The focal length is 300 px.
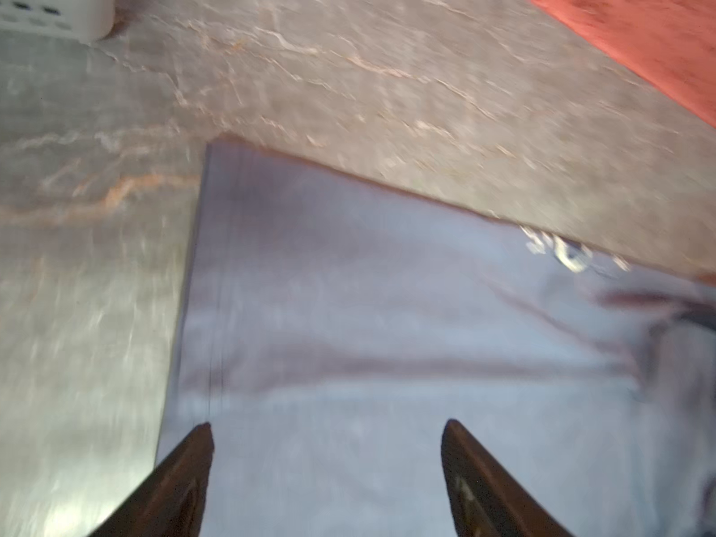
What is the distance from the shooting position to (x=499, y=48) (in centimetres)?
29.9

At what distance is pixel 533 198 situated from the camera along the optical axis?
30.7 centimetres

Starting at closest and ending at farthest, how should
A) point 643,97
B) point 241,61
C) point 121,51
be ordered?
point 121,51, point 241,61, point 643,97

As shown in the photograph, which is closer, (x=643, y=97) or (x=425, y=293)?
(x=425, y=293)

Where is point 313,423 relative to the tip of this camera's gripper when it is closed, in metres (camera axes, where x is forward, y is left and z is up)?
(0.107, 0.020, -0.047)

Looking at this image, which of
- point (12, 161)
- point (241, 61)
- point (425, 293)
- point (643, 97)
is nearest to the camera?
point (12, 161)

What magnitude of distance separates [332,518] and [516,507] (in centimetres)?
18.3

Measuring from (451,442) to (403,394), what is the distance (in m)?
0.148

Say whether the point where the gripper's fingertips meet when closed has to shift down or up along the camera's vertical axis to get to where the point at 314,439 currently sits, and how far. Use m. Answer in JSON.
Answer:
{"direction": "down", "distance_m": 0.057}

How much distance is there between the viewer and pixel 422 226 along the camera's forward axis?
0.249 meters

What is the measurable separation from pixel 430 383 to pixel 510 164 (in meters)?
0.202

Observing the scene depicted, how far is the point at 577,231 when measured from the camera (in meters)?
0.332

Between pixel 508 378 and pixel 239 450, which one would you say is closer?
pixel 239 450

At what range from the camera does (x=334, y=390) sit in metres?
0.209

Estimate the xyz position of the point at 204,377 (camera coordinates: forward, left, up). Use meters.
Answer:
(0.174, 0.093, -0.062)

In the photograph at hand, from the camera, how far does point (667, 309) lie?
0.395m

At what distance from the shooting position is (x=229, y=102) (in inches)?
7.42

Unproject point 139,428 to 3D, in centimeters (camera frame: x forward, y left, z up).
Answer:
(15.8, 12.3, -8.5)

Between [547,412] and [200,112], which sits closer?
[200,112]

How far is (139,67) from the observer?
0.545 ft

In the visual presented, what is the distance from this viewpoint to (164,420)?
0.164 metres

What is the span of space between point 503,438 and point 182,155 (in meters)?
0.322

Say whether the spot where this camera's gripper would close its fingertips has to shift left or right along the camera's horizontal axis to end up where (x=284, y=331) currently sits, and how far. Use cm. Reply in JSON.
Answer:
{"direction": "left", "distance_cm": 3.9}

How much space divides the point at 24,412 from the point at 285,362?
0.444 ft

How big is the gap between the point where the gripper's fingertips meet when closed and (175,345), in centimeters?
12.3

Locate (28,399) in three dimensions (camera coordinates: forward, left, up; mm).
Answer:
(138, 169, -63)

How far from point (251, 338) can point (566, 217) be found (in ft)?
1.054
